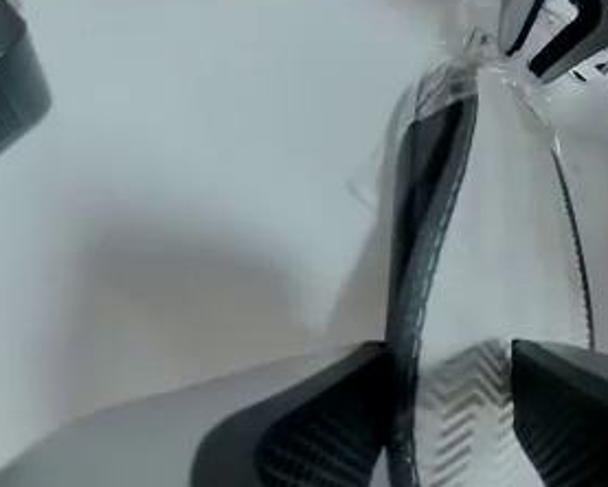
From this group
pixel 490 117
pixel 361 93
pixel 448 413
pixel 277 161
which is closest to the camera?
pixel 448 413

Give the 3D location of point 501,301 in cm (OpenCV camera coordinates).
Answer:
(6.7, 2.3, 10.3)

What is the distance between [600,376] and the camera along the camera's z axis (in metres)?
0.052

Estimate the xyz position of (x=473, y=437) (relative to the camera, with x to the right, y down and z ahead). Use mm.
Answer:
(45, 62, 88)

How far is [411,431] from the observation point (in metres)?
0.090

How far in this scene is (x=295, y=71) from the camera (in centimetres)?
20.3

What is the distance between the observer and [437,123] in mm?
137

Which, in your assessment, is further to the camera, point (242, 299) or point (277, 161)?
point (277, 161)

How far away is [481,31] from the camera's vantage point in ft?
0.932

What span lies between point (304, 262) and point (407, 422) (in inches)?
3.15

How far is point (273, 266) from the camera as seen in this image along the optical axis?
0.492 feet

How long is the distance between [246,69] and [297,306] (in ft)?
0.479

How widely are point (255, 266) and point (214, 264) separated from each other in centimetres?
1.7

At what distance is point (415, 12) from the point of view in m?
0.273

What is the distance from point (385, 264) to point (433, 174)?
0.051 metres

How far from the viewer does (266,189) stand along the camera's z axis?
165 millimetres

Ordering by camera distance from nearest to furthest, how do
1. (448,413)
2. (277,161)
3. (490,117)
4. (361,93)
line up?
1. (448,413)
2. (490,117)
3. (277,161)
4. (361,93)

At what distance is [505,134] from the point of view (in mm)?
133

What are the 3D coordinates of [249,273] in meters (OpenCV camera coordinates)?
(-0.023, 0.012, 0.148)

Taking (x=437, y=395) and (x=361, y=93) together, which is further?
(x=361, y=93)

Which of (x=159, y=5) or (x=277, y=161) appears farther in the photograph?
(x=159, y=5)

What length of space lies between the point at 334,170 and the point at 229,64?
0.099m
